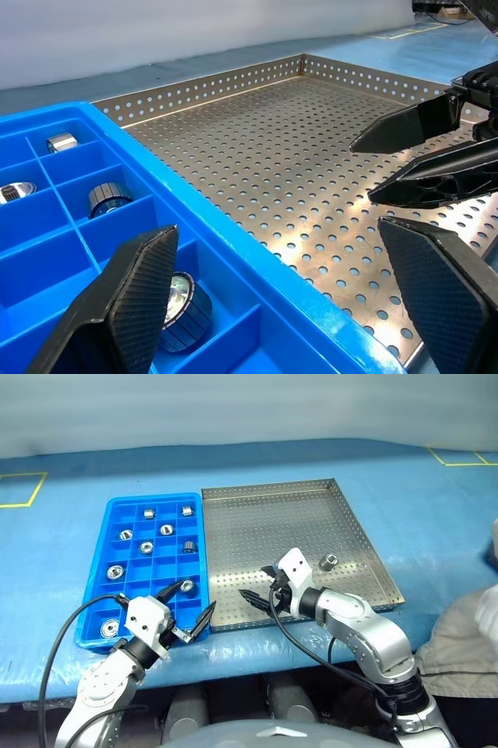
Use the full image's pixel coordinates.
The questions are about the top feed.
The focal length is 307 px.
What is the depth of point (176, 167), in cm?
32.0
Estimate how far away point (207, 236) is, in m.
0.16
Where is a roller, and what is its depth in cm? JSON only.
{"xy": [184, 311], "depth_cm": 14.7}
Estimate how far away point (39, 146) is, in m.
0.29
